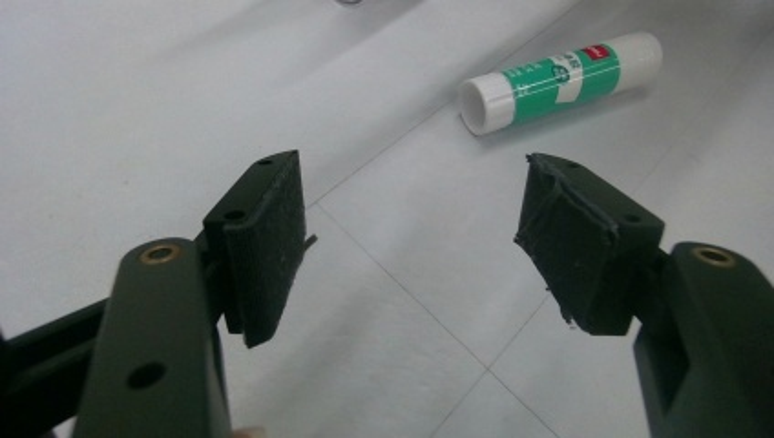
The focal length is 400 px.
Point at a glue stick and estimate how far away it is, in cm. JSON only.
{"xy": [506, 97], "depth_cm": 16.9}
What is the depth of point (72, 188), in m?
0.165
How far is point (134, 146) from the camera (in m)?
0.177
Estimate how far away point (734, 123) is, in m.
0.196
